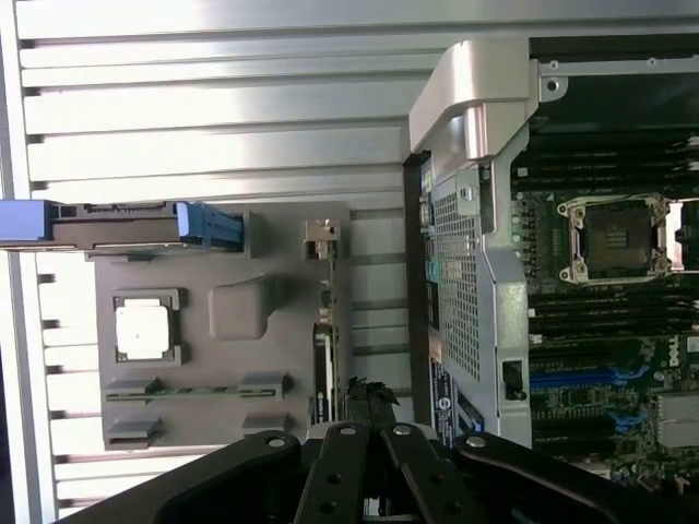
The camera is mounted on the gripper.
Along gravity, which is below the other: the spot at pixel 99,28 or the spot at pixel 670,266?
spot at pixel 99,28

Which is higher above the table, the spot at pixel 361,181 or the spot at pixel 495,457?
spot at pixel 495,457

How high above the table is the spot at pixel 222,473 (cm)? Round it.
29

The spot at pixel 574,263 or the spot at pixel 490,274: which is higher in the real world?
spot at pixel 490,274

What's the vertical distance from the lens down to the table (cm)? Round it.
38

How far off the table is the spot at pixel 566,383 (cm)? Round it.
2

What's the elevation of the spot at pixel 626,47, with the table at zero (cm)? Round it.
17

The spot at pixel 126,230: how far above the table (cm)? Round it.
16

